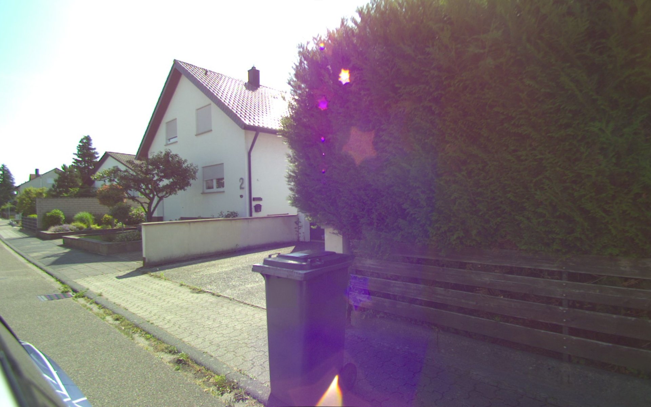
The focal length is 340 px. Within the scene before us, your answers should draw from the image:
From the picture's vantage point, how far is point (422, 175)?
311 cm

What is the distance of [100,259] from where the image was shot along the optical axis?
32.0 ft

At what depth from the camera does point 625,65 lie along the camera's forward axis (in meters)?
2.18

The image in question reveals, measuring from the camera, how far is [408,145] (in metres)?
3.13

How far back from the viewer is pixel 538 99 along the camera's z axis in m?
2.54

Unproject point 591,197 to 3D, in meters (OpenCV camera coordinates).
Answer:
(1.96, -0.04, 2.45)

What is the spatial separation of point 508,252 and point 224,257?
7.86 meters

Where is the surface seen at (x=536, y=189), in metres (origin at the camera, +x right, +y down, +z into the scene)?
(1.70, -0.10, 2.66)

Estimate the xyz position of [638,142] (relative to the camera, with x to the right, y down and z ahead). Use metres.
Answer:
(2.04, -0.37, 2.17)

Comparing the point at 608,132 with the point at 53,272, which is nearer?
the point at 608,132

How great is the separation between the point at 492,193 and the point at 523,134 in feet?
1.68

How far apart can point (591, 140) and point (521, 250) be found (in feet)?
3.08

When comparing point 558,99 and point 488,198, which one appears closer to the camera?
point 558,99

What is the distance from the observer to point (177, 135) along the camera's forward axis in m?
17.8

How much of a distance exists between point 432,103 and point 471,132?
400mm

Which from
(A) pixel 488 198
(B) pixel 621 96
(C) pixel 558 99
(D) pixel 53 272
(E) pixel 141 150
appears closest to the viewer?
(B) pixel 621 96

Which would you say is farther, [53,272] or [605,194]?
[53,272]

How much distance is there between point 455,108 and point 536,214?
3.48ft

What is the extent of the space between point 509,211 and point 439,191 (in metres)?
0.58

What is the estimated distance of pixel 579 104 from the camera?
92.1 inches

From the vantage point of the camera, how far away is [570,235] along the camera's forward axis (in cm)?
249

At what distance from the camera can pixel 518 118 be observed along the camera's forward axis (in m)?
2.66

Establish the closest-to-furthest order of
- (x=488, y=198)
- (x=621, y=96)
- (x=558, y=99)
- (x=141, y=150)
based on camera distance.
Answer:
(x=621, y=96)
(x=558, y=99)
(x=488, y=198)
(x=141, y=150)
